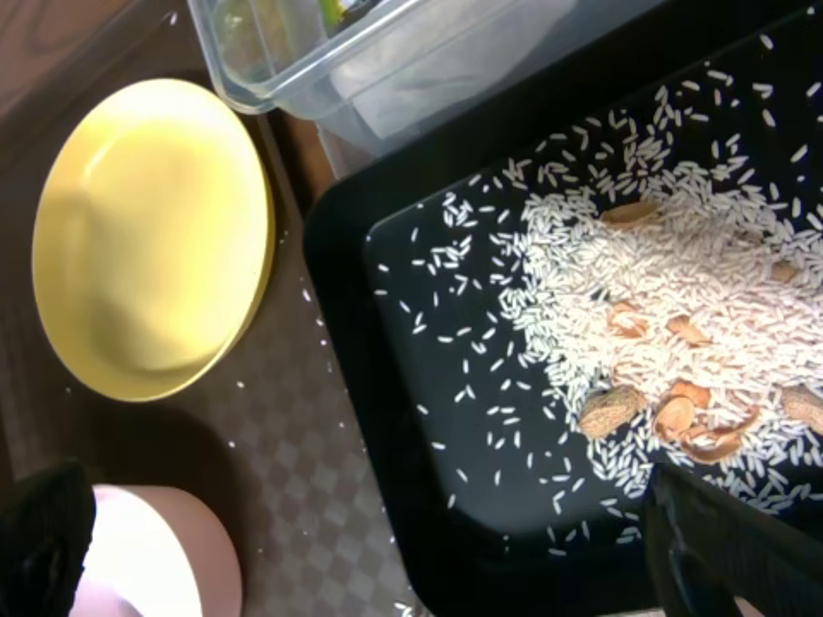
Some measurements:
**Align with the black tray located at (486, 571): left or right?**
Right

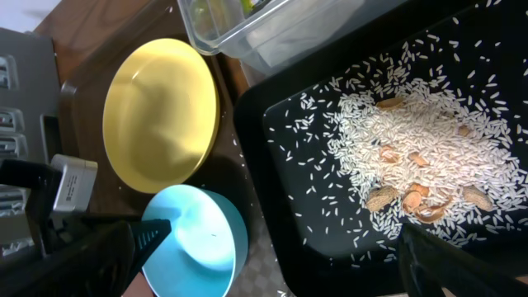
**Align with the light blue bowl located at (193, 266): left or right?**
Left

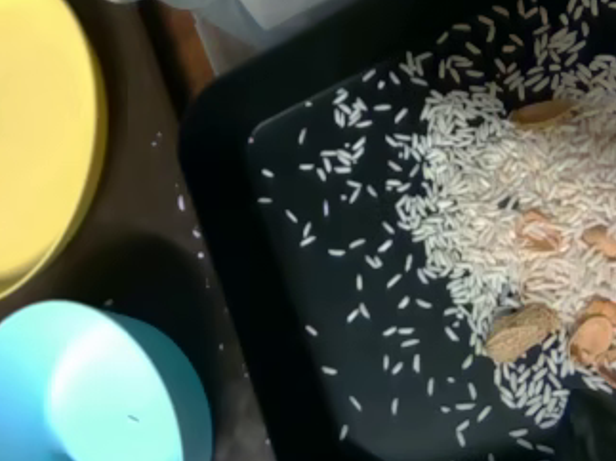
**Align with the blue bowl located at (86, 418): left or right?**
Left

